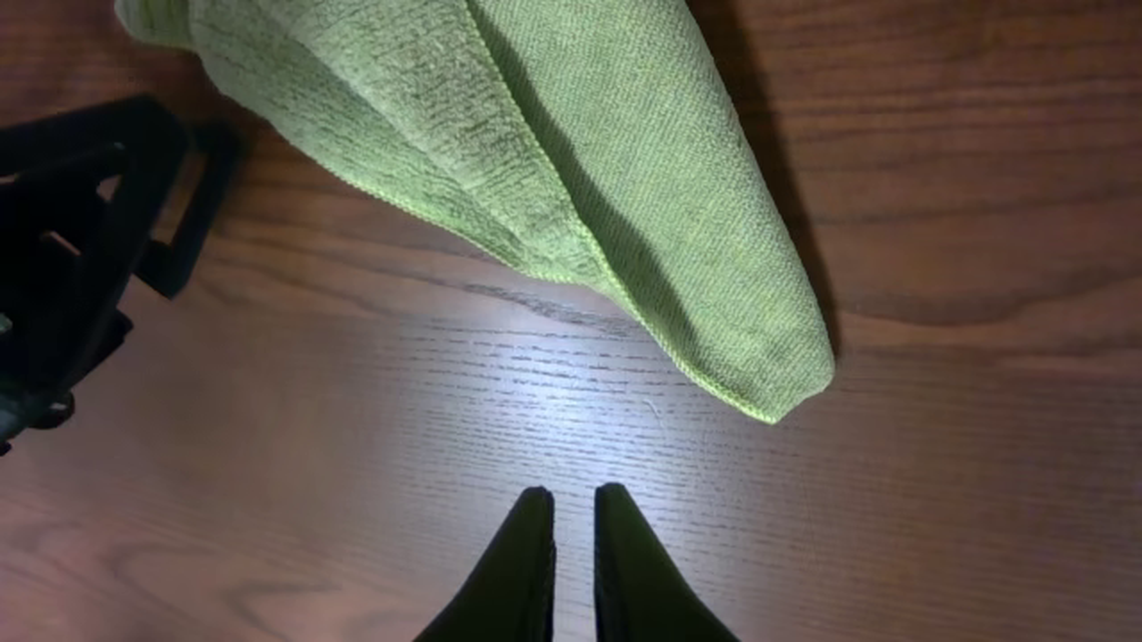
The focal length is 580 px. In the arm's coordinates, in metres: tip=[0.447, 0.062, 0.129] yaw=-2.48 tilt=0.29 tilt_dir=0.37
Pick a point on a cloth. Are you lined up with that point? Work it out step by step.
Cloth: pixel (529, 116)
Where the gripper would land: (663, 307)
Error right in the image: about -0.046 m
Error up in the image: about 0.063 m
Image right, in the arm's axes = (cos(yaw), sin(yaw)) = (cos(-2.48), sin(-2.48)) = (-0.789, -0.614)
Image up, in the arm's axes = (-sin(yaw), cos(yaw)) = (0.614, -0.789)
Move = error right * image right + error up * image up = -0.046 * (-0.789, -0.614) + 0.063 * (0.614, -0.789) = (0.075, -0.021) m
Target = tip + move = (0.447, 0.062) + (0.075, -0.021) = (0.522, 0.041) m
Length of the move = sqrt(0.075^2 + (-0.021)^2) = 0.078 m
Lined up (within 0.02 m)? 0.078 >= 0.02, so no
